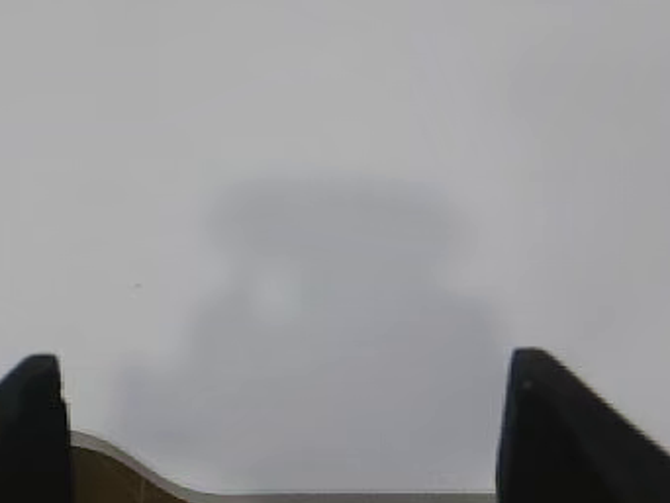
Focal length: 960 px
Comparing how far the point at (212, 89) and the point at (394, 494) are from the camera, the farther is the point at (212, 89).
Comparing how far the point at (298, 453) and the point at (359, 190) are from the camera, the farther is the point at (359, 190).
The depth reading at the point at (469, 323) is 379 mm.
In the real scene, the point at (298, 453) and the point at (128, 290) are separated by 96 mm, point to point.
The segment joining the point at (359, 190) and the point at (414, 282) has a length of 51 mm.
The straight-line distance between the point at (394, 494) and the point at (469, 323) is 75 mm.
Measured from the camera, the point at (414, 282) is 388 mm away.
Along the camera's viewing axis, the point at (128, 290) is 383 mm out.
